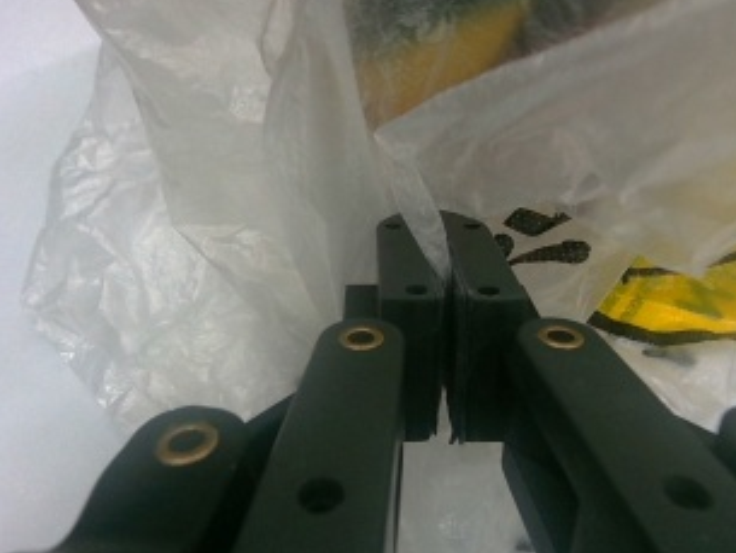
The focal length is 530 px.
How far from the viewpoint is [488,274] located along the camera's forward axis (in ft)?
0.29

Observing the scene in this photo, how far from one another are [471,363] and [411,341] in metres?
0.01

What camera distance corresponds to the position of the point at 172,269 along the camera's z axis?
0.16 metres

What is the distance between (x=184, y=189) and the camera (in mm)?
168

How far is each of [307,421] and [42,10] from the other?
0.28 metres

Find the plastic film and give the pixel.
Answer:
(413, 201)

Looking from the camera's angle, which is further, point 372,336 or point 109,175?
point 109,175

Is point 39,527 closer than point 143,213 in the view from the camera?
Yes

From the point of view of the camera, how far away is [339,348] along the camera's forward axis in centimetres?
7.4

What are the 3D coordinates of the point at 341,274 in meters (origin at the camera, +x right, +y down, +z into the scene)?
(-0.007, -0.001, 0.150)

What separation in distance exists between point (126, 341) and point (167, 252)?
0.098 feet

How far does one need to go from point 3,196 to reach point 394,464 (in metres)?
0.18

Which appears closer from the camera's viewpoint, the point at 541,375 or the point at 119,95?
the point at 541,375

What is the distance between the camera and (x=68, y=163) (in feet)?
0.62

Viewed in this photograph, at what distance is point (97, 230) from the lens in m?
0.17

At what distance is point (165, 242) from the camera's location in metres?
0.16

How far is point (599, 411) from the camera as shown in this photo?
0.06 meters

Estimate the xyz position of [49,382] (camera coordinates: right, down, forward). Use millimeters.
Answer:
(-85, 28, 143)
